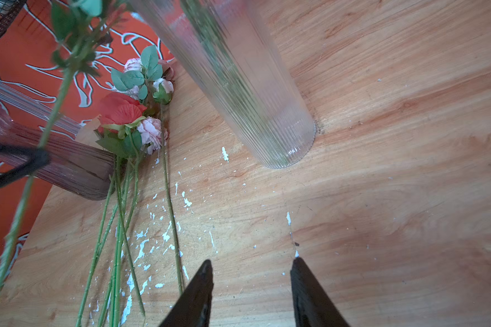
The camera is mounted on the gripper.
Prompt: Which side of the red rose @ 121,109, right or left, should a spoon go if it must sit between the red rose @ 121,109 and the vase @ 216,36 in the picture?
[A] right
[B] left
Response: [A] right

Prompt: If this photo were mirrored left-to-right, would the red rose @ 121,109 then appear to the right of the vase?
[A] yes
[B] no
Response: [A] yes

